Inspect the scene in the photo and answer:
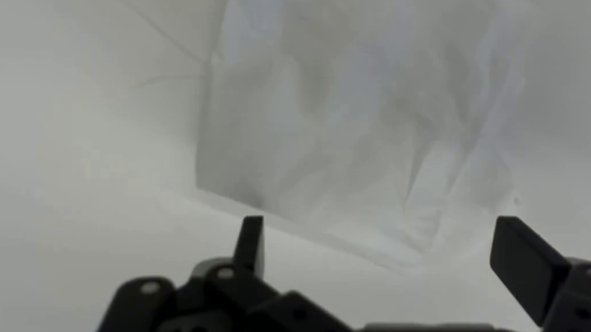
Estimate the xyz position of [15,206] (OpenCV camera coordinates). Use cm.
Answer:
(-11.4, 1.7, 17.3)

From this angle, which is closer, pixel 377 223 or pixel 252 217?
pixel 252 217

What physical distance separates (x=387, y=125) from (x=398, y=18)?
1.62 inches

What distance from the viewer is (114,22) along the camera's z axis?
6.03 inches

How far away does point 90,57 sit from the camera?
0.514ft

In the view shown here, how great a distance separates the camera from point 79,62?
15.7 centimetres

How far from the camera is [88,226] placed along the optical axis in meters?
0.179

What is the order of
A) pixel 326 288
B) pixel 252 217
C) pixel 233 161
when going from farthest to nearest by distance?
pixel 326 288
pixel 233 161
pixel 252 217

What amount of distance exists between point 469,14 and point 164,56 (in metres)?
0.116

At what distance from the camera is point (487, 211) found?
19.5 cm

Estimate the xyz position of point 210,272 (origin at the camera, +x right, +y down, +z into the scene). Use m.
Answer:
(-0.023, 0.029, 0.114)

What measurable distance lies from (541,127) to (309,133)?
0.329 feet

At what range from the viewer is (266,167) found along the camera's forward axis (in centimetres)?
17.8

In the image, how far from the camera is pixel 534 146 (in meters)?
0.186

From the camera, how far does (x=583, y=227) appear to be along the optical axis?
203 mm

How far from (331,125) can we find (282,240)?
0.187 feet

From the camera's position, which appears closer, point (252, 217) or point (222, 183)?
point (252, 217)

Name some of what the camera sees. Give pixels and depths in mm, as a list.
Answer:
- white napkin (352, 130): 176 mm
